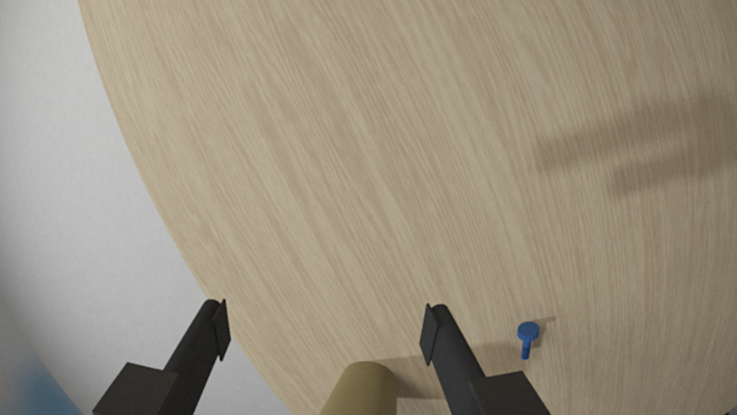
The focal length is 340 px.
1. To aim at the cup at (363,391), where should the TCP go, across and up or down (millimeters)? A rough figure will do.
right 30 mm and down 132 mm
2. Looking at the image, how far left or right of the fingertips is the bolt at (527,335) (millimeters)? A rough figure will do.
right 158 mm
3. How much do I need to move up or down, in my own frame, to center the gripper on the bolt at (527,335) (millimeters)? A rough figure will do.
down 75 mm
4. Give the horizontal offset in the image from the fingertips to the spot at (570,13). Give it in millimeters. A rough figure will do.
right 160 mm
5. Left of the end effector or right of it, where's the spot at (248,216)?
left
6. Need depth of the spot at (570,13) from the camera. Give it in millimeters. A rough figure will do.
164 mm
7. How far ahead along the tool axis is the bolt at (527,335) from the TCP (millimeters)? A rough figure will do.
67 mm
